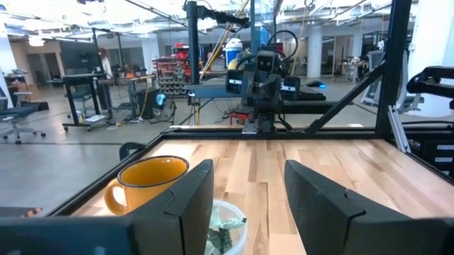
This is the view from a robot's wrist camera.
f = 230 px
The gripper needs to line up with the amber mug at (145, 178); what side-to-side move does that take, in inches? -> 5.4in to the left
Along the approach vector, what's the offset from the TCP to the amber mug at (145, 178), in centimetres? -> 20.6cm
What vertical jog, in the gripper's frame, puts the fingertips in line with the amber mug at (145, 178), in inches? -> 5.3in down
